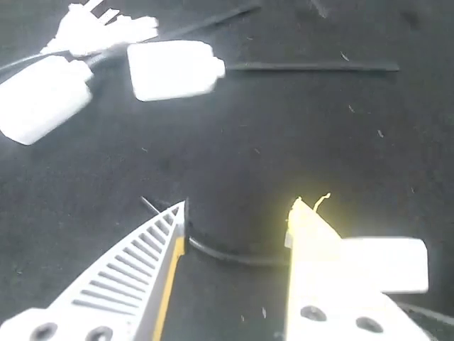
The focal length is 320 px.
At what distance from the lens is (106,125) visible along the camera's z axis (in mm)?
209

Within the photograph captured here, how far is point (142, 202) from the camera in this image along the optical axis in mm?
202

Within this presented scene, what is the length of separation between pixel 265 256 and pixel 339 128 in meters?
0.105

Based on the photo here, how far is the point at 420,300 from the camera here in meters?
0.211

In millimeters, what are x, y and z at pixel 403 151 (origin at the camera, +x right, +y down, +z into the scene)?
(132, -11, 232)

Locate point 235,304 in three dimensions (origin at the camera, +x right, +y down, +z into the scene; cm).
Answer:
(1.0, 8.4, 19.7)

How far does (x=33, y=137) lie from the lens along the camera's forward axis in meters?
0.190

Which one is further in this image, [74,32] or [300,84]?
[300,84]

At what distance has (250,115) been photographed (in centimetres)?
22.4

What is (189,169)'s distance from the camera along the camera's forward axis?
210 millimetres

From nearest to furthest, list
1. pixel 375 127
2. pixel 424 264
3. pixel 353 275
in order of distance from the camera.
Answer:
pixel 353 275 → pixel 424 264 → pixel 375 127

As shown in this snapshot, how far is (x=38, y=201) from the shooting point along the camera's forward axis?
0.638 feet

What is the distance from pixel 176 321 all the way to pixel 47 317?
134 mm

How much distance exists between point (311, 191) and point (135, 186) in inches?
4.54

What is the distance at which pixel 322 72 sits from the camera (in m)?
0.238

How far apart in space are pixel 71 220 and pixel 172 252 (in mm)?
115

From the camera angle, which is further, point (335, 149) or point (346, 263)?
point (335, 149)

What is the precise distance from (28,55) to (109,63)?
0.052m

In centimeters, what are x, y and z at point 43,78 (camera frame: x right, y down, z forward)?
(-10.3, -5.1, 19.0)

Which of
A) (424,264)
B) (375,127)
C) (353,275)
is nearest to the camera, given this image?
(353,275)

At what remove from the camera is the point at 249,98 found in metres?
0.226

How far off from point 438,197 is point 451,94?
8.3cm
